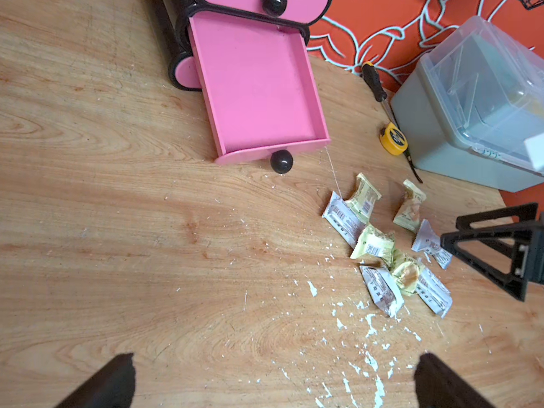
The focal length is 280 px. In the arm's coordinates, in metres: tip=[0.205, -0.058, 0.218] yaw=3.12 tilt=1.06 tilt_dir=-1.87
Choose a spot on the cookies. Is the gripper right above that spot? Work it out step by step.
Cookies: at (383, 247)
Going straight down, the gripper lands at: (176, 376)
Gap right in the image ~ 0.261 m
Gap up in the image ~ 0.152 m
Image right, in the arm's axes = (cos(yaw), sin(yaw)) = (cos(3.12), sin(3.12)) = (-1.000, 0.022)
Image up, in the arm's axes = (-sin(yaw), cos(yaw)) = (-0.022, -1.000)
Move = gap right * image right + gap up * image up = 0.261 * (-1.000, 0.022) + 0.152 * (-0.022, -1.000) = (-0.264, -0.146) m
Target = tip + move = (0.205, -0.058) + (-0.264, -0.146) = (-0.059, -0.204) m
Distance to move = sqrt((-0.264)**2 + (-0.146)**2) = 0.302 m
Lined up (within 0.02 m)? 0.302 >= 0.02, so no
